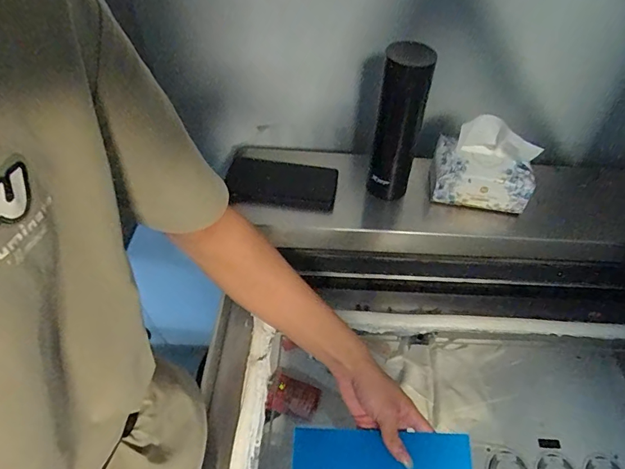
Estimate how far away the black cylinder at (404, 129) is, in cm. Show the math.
Endpoints: (414, 41), (377, 198)
True size ≈ 21.6 cm
Size in the image = √((414 - 377)² + (198 - 41)²) = 161 px
Focal length ≈ 420 px
Distance from the camera = focal length × true size / size in the image = 420 × 21.6 / 161 = 56.3 cm
